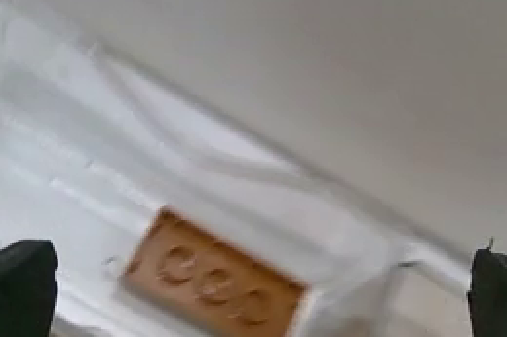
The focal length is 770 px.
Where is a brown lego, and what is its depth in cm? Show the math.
Position in the image: (186, 269)
Endpoints: (141, 244), (290, 325)
Apparent span = √((290 − 141)² + (325 − 244)²) = 170 px
Actual span ≈ 6.3 cm
Distance = focal length × actual span ÷ apparent span = 770 × 6.3 ÷ 170 = 28.5 cm
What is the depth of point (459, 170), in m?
0.289
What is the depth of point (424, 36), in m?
0.241
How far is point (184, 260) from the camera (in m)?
0.281
